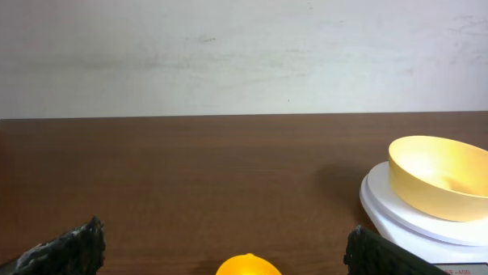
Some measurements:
Prompt: After turning this image 90 degrees to the left, is the bowl at <438, 166> in the bottom or top half?
Response: top

Prompt: As a diptych made by cutting this image in two, which panel shows the part of the scale at <449, 243>, right or left?
Response: right

Prompt: If the robot shifts sideways to the camera's left, does it go toward or away from the bowl at <438, 166>?
Response: away from

Prompt: With col = 1 - int(2 * x / width), which index would the scale at <449, 243> get, column 1 or column 0?
Response: column 0

